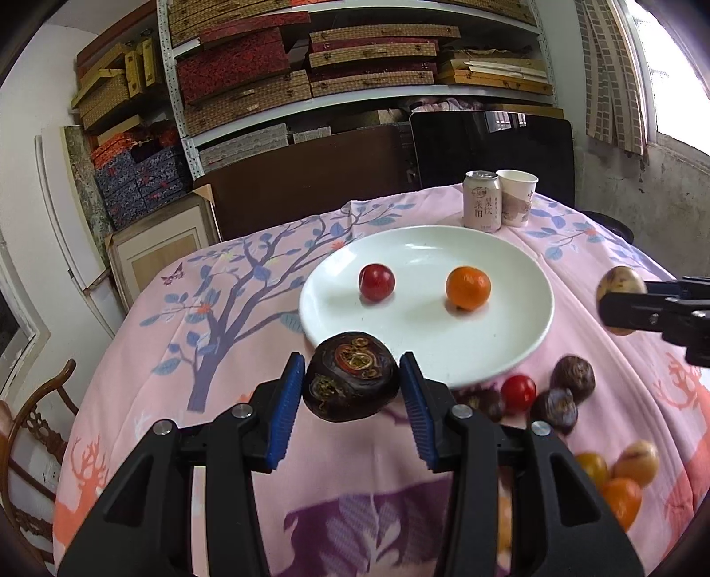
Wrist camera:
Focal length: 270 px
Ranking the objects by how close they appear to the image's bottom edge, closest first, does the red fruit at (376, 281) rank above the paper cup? Yes
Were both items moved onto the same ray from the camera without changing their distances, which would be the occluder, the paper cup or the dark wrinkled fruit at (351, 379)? The dark wrinkled fruit
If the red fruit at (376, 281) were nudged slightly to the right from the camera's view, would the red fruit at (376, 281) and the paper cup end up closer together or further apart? Closer together
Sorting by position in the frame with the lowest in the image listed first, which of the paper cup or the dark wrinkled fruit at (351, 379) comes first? The dark wrinkled fruit
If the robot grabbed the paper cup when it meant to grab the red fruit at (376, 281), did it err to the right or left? Right
